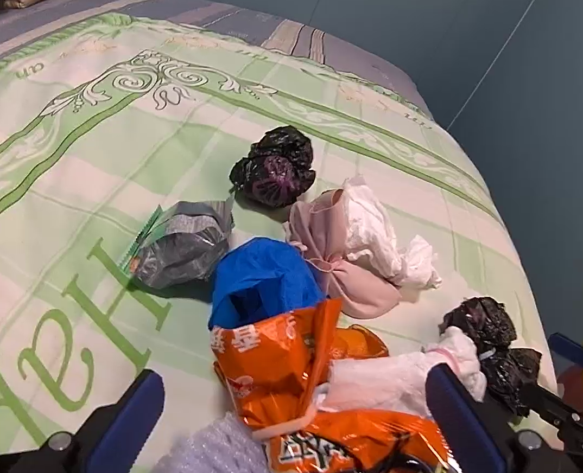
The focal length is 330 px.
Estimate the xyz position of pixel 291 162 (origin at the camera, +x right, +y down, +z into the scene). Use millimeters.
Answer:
(0, -65, 287)

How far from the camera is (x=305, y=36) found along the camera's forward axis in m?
1.117

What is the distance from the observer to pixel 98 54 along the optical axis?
42.8 centimetres

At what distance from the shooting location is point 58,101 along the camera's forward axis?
315mm

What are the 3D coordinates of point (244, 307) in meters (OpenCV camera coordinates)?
(-0.025, 0.036, 0.168)

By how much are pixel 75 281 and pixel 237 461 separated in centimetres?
15.2

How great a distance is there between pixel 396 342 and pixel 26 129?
42.6 cm

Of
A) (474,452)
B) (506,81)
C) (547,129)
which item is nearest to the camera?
(474,452)

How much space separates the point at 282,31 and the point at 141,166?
1047 mm

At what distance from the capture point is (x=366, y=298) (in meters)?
0.246

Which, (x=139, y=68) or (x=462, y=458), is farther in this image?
(x=139, y=68)

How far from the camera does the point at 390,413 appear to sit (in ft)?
0.428

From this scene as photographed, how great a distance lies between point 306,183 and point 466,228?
9.10 inches

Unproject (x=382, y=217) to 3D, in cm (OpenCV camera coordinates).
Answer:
(7.3, -1.6, 26.3)

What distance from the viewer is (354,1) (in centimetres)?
123.4

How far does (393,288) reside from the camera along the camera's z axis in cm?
25.8

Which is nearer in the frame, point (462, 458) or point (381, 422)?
point (462, 458)

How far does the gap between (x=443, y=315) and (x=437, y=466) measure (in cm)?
18.5

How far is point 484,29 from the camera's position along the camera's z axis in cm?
116.0

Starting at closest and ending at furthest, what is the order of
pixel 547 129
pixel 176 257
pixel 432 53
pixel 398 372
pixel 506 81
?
1. pixel 398 372
2. pixel 176 257
3. pixel 547 129
4. pixel 506 81
5. pixel 432 53

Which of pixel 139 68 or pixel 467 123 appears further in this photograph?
pixel 467 123

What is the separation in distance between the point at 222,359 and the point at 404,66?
1.659 metres

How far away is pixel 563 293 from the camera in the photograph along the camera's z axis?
628mm
